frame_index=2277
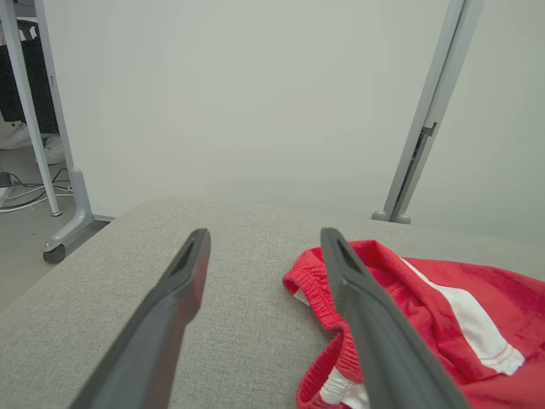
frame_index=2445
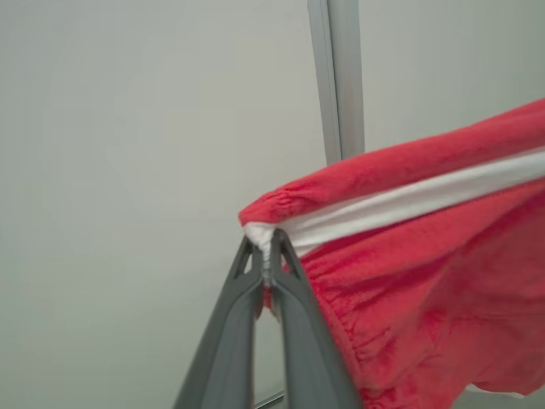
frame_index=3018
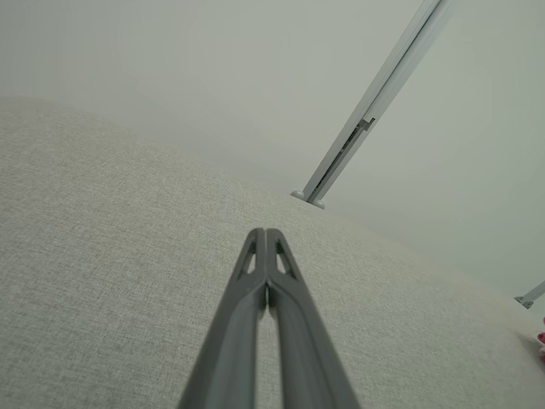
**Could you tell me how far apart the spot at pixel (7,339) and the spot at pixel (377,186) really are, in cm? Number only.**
81.9

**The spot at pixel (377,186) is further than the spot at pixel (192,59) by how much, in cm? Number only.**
16.9

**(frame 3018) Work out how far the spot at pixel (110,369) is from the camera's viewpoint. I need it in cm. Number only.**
14.5

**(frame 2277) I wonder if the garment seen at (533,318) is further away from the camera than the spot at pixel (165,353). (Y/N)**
Y

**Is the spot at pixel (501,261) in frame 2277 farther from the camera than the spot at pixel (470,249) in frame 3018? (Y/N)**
N

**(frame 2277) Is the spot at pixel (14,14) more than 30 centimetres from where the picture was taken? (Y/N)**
Y

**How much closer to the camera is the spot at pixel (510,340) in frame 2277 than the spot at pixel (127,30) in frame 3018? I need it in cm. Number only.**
38.7

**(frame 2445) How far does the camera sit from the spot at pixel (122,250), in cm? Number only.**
39.1

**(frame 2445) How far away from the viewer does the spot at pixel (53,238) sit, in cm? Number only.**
35.1

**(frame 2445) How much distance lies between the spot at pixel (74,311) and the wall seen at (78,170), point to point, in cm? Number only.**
21.6

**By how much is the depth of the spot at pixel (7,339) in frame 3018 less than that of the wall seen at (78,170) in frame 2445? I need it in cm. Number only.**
20.3

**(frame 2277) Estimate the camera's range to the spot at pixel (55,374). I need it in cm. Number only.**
19.7

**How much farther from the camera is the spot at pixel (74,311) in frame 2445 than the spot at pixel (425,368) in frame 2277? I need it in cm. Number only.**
34.1

